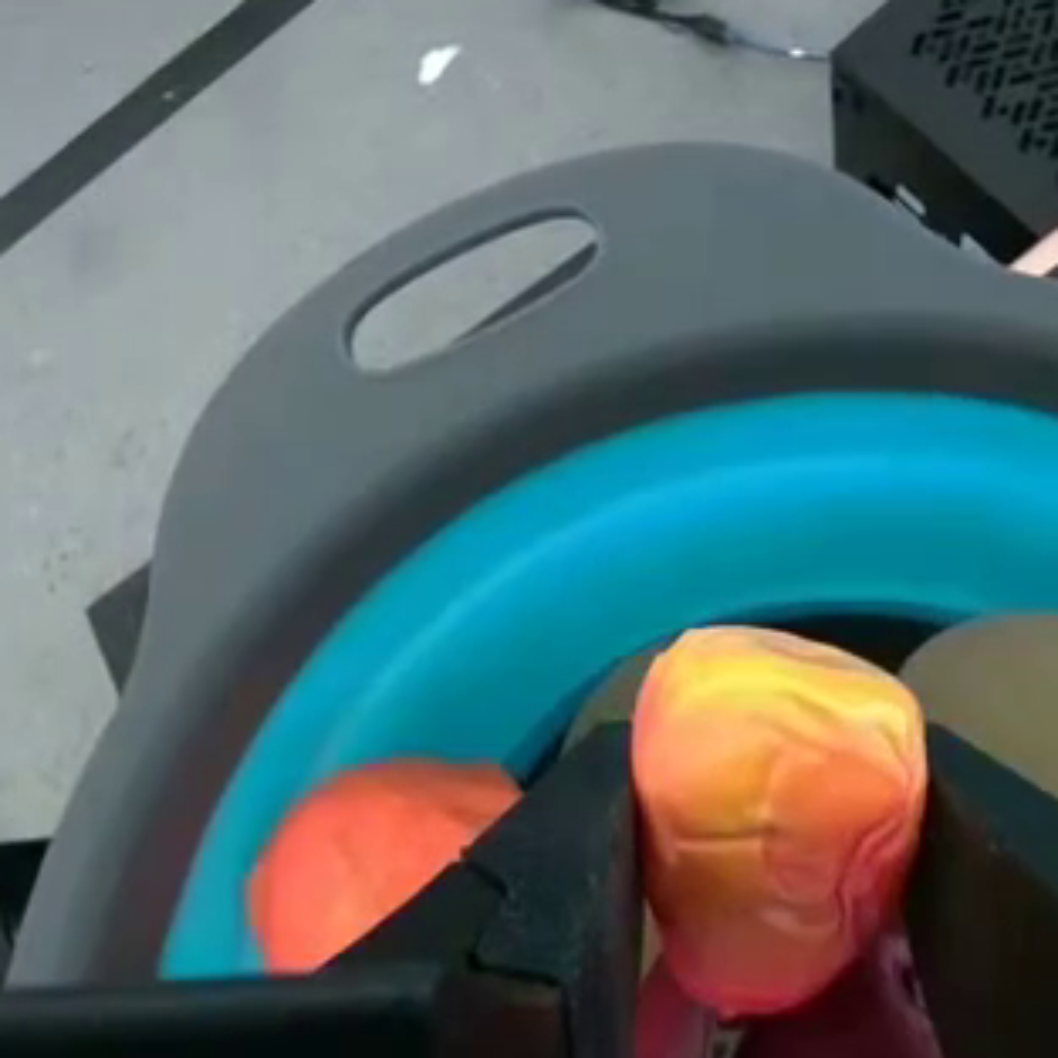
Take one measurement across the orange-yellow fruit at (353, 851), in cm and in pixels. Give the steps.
Actual size ~ 3.2 cm
Endpoints: (255, 930), (461, 765)
Size in the image = sqrt((461 - 255)**2 + (930 - 765)**2) = 264 px
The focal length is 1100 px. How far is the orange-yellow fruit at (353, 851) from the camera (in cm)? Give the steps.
Distance = focal length * actual size / size in the image = 1100 * 3.2 / 264 = 13.3 cm
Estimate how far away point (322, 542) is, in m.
0.133
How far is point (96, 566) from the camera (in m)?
1.314
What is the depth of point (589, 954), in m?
0.067
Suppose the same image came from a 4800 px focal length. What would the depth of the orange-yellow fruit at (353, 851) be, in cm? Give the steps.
Distance = focal length * actual size / size in the image = 4800 * 3.2 / 264 = 58.2 cm
